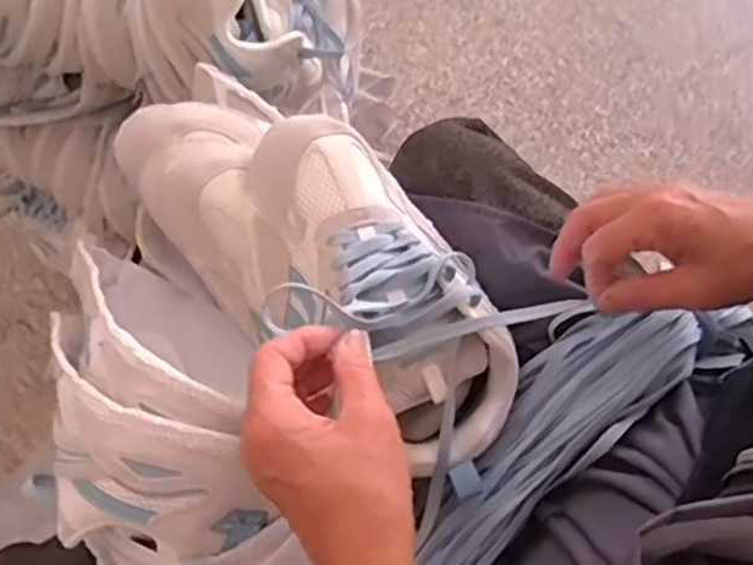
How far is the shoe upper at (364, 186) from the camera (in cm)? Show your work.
Edge pixels: (316, 140), (485, 449)
Actual size ≈ 21.7 cm
Size in the image = √((485 - 316)² + (449 - 140)²) = 352 px
Focal length ≈ 720 px
Depth = focal length · actual size / size in the image = 720 · 21.7 / 352 = 44.4 cm
